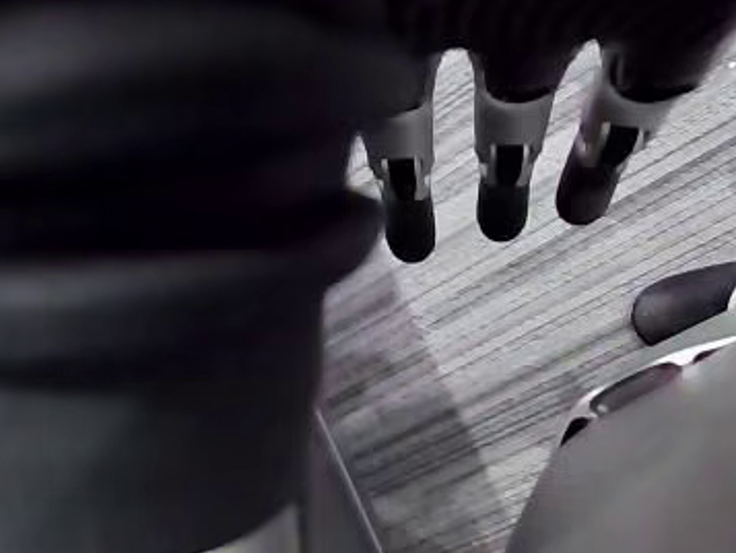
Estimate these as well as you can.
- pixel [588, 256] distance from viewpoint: 63 centimeters
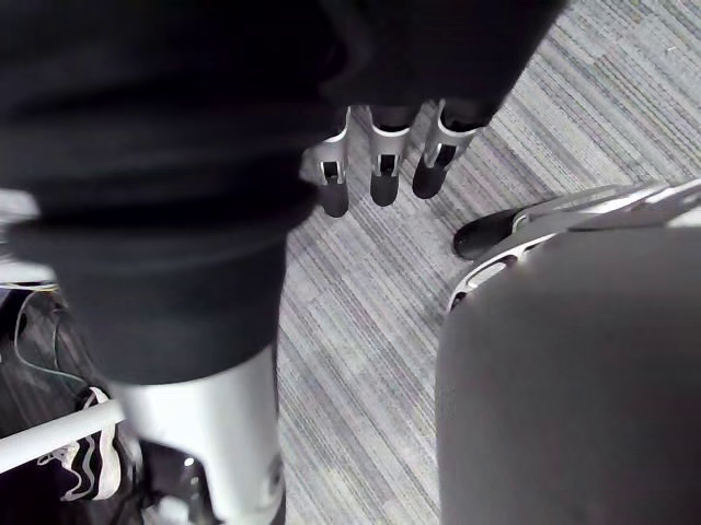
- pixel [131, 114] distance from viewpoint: 5 centimeters
